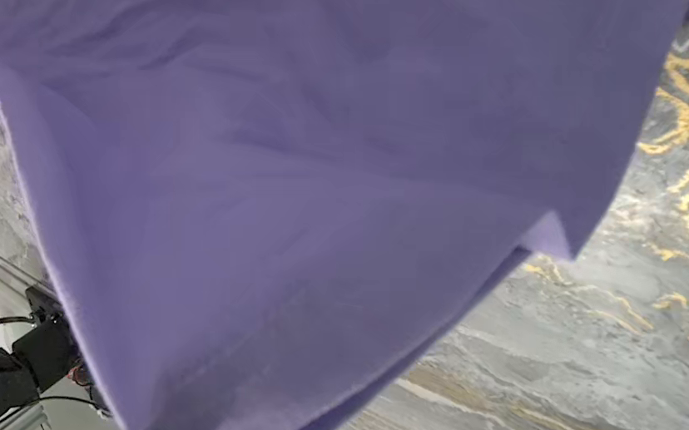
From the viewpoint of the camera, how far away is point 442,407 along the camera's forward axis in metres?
0.311

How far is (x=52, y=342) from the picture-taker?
1.877ft

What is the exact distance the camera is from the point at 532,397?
0.278 metres

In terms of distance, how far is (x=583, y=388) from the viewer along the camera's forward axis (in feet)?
0.860

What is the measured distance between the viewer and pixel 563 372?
26.4 centimetres

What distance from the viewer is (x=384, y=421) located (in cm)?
34.0

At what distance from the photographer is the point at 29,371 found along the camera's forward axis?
21.03 inches

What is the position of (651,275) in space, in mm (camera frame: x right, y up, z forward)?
(93, -16, 228)

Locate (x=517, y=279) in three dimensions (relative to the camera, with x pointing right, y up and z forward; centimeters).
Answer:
(6.2, -2.2, 25.5)

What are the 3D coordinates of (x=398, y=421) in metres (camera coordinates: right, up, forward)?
(0.023, -0.101, 0.334)

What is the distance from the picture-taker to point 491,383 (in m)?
0.287

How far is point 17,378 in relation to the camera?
52.1 centimetres
